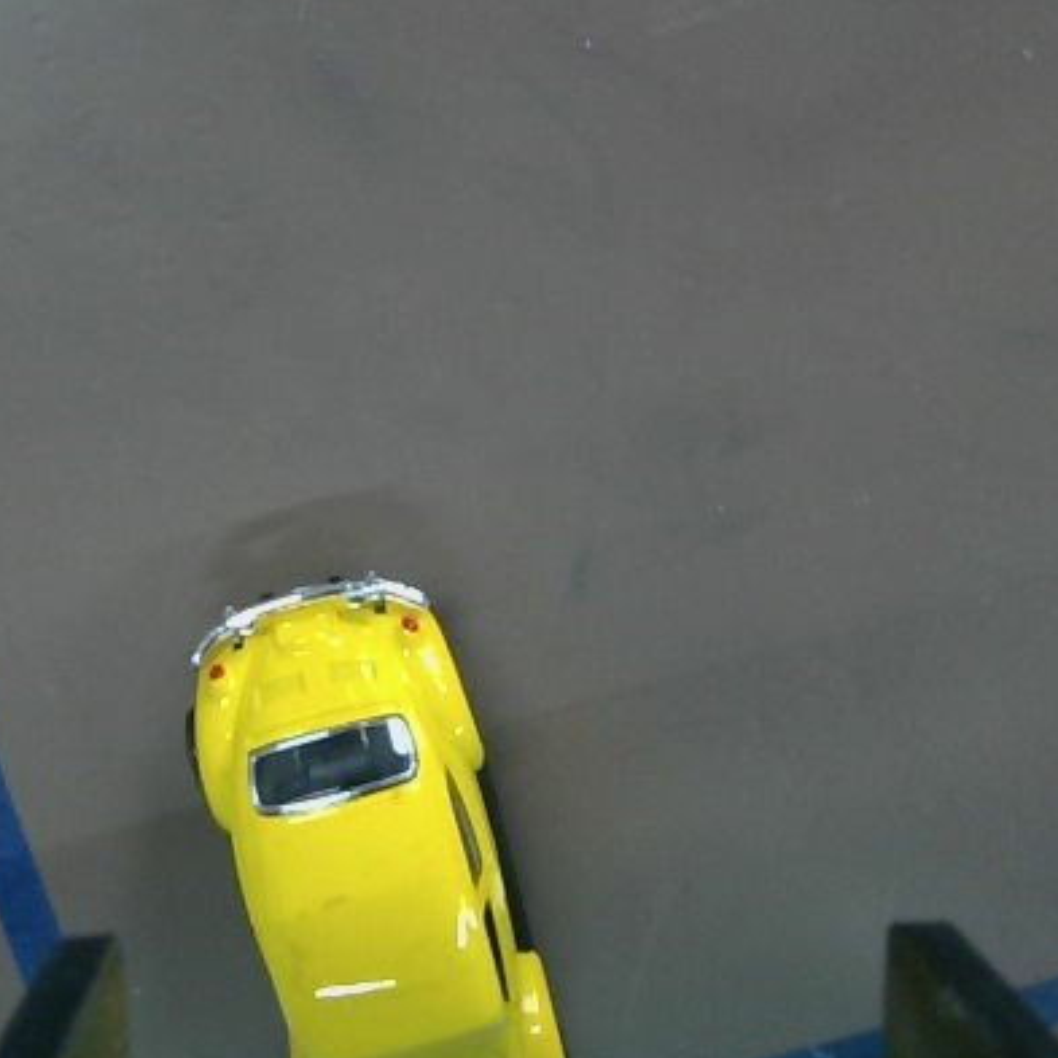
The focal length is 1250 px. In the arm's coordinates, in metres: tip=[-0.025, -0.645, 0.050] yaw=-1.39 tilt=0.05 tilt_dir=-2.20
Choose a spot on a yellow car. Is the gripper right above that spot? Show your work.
Yellow car: at (335, 747)
Spot straight below the gripper: (471, 841)
Gap right in the image ≈ -0.021 m
Gap up in the image ≈ 0.015 m
Image right, in the arm's axes = (cos(yaw), sin(yaw)) = (cos(-1.39), sin(-1.39)) = (0.180, -0.984)
Image up, in the arm's axes = (-sin(yaw), cos(yaw)) = (0.984, 0.180)
Move = gap right × image right + gap up × image up = -0.021 × (0.180, -0.984) + 0.015 × (0.984, 0.180) = (0.011, 0.023) m
New position = tip + move = (-0.025, -0.645) + (0.011, 0.023) = (-0.014, -0.622) m
Distance to move = √(0.011² + 0.023²) = 0.025 m
Lined up (within 0.02 m)? 0.025 ≥ 0.02, so no
